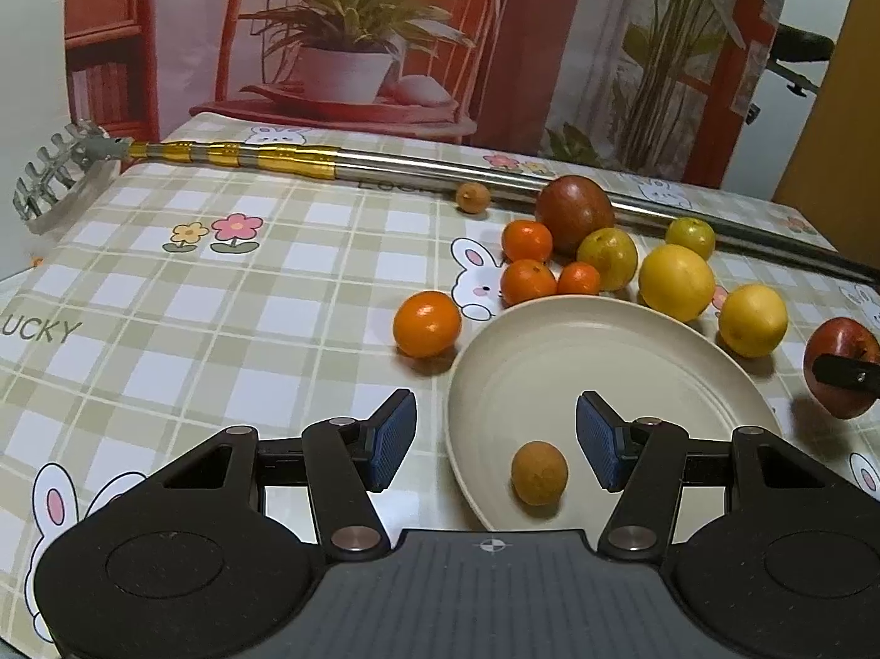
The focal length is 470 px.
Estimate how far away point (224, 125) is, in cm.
47.5
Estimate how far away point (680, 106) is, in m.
0.72
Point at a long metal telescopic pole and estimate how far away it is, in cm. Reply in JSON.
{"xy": [401, 163], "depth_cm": 40.0}
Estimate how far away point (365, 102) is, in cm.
65.3
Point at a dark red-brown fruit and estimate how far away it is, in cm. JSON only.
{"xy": [574, 214], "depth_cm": 34.8}
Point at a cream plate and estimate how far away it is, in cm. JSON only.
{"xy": [627, 311], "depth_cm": 29.2}
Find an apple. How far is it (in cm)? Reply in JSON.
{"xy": [844, 348], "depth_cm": 23.7}
